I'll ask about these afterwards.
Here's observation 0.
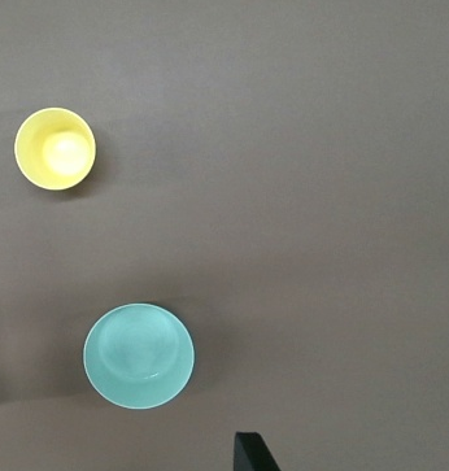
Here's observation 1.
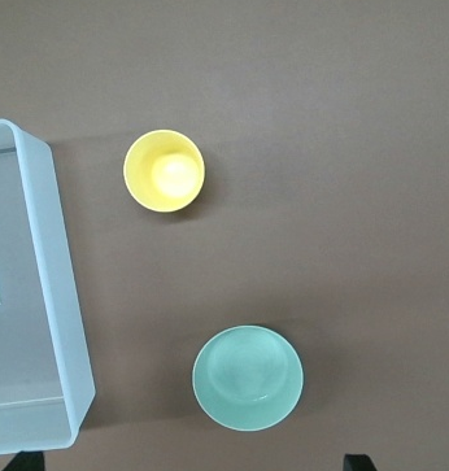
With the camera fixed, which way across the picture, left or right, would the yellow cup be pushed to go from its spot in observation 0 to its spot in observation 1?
Right
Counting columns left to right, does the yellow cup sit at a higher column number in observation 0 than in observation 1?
No
